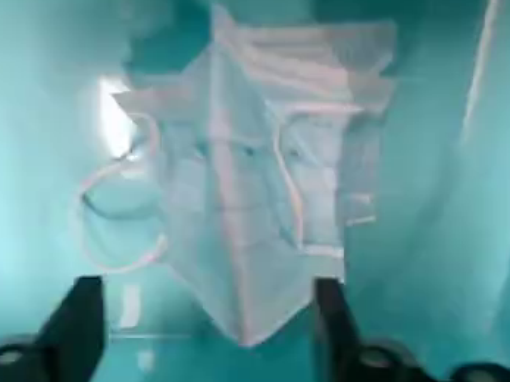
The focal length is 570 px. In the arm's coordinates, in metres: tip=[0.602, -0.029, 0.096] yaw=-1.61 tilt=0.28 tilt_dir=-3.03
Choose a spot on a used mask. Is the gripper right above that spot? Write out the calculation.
Used mask: pixel (255, 197)
Where the gripper would land: (213, 193)
Gap right in the picture ≈ 0.015 m
Gap up in the picture ≈ -0.004 m
Picture right, in the arm's axes = (cos(yaw), sin(yaw)) = (cos(-1.61), sin(-1.61)) = (-0.039, -0.999)
Picture up, in the arm's axes = (-sin(yaw), cos(yaw)) = (0.999, -0.039)
Move = gap right * picture right + gap up * picture up = 0.015 * (-0.039, -0.999) + (-0.004) * (0.999, -0.039) = (-0.005, -0.015) m
Target = tip + move = (0.602, -0.029) + (-0.005, -0.015) = (0.597, -0.044) m
Length of the move = sqrt((-0.005)^2 + (-0.015)^2) = 0.016 m
Lined up (within 0.02 m)? 0.016 < 0.02, so yes
